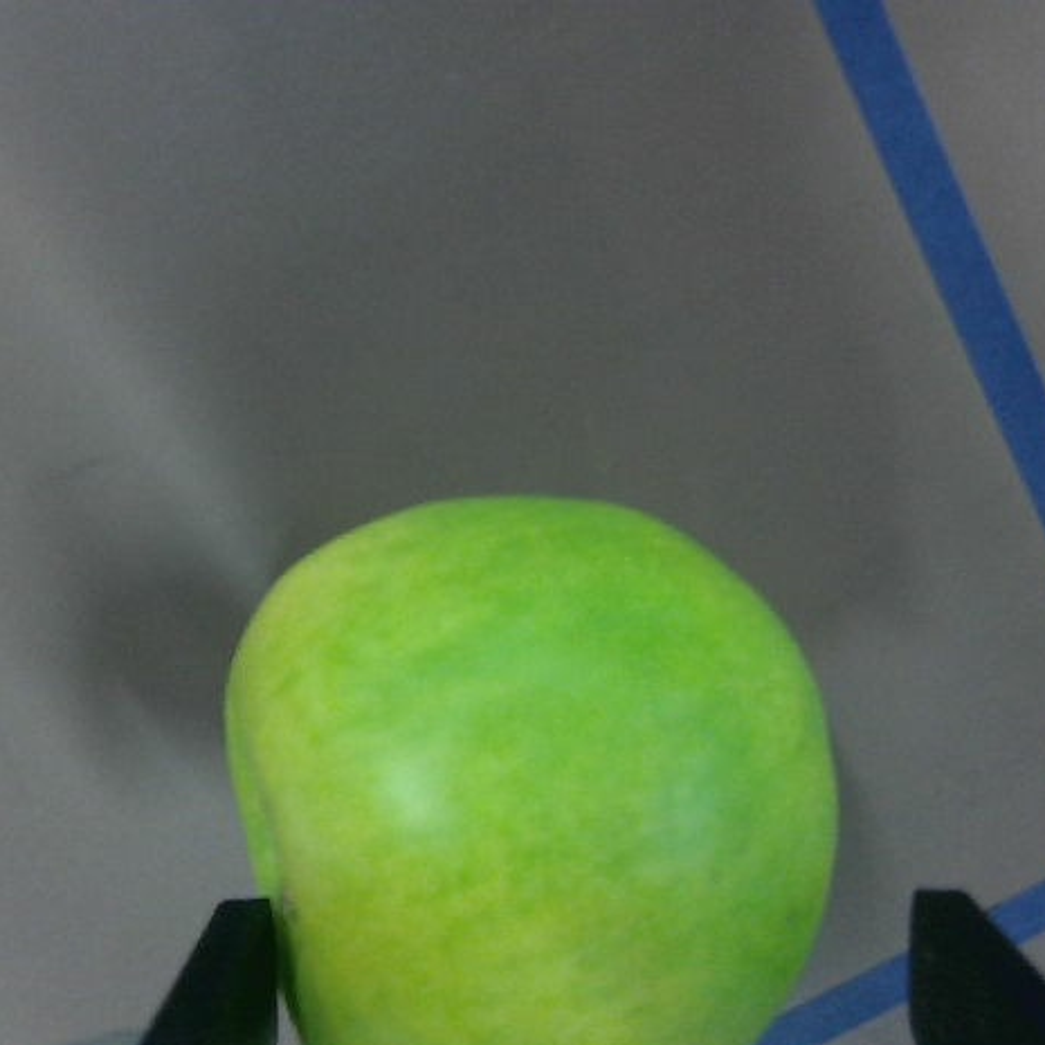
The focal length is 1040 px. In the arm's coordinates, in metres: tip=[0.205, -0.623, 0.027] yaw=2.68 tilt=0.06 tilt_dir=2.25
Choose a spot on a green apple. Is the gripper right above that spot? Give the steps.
Green apple: pixel (531, 762)
Where the gripper would land: (567, 844)
Gap right in the picture ≈ -0.012 m
Gap up in the picture ≈ 0.041 m
Picture right, in the arm's axes = (cos(yaw), sin(yaw)) = (cos(2.68), sin(2.68)) = (-0.895, 0.445)
Picture up, in the arm's axes = (-sin(yaw), cos(yaw)) = (-0.445, -0.895)
Move = gap right × picture right + gap up × picture up = -0.012 × (-0.895, 0.445) + 0.041 × (-0.445, -0.895) = (-0.008, -0.042) m
New position = tip + move = (0.205, -0.623) + (-0.008, -0.042) = (0.197, -0.665) m
Length of the move = √((-0.008)² + (-0.042)²) = 0.043 m
Lined up (within 0.02 m)? 0.043 ≥ 0.02, so no
